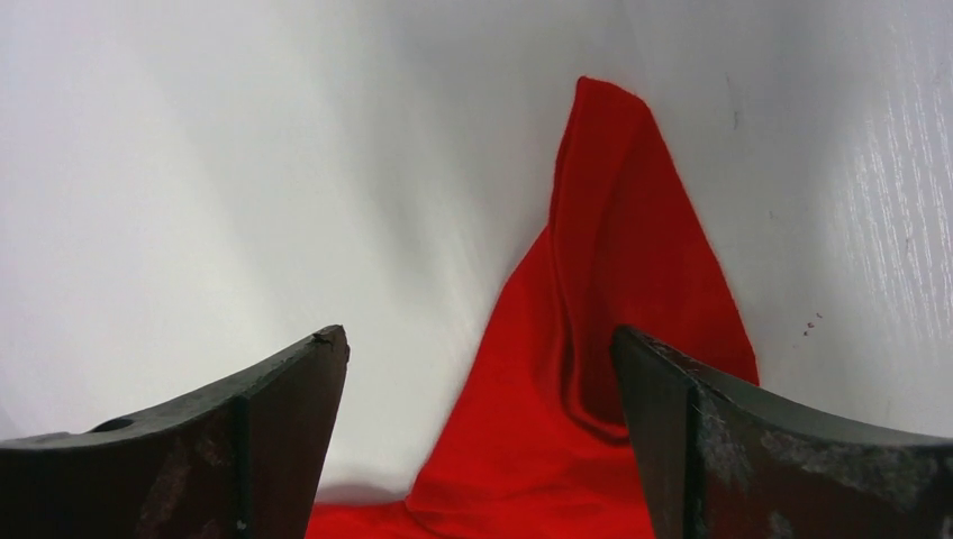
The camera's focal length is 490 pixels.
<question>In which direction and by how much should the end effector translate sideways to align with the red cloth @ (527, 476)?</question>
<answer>0.021 meters to the right</answer>
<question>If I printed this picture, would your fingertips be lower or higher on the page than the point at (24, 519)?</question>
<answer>higher</answer>
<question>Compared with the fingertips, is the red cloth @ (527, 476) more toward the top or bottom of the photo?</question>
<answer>bottom</answer>
